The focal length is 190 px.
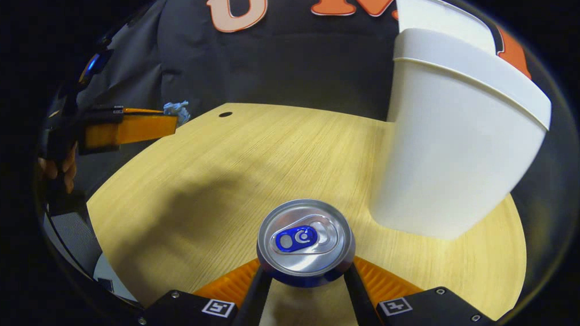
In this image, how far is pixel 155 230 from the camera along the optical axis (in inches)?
8.34

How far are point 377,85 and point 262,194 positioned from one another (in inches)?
15.32

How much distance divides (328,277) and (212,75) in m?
0.695

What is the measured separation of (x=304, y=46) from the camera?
38.1 centimetres

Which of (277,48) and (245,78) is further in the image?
(245,78)

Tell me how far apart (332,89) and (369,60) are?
142 mm

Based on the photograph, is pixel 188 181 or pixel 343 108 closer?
pixel 188 181

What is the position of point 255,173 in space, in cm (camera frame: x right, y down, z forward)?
(-5.8, 2.0, 30.7)

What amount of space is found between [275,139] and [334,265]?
329 mm

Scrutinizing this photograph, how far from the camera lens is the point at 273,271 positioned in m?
0.093

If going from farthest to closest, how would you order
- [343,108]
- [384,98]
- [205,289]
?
[343,108], [384,98], [205,289]

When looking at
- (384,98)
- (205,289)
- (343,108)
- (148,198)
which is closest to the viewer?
(205,289)

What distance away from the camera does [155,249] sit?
18.3cm

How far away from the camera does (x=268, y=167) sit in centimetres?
31.6

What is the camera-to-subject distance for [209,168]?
12.98 inches

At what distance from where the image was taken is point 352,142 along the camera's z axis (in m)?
0.362

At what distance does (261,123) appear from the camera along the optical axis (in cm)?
46.1

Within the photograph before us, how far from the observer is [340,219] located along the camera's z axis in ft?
0.341

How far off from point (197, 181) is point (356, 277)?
0.990ft

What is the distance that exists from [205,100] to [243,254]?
2.124 ft

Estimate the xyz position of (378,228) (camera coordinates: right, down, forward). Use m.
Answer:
(0.115, 0.094, 0.202)

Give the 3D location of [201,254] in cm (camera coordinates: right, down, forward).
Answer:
(-11.4, 12.6, 18.3)

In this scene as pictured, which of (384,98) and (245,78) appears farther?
(245,78)
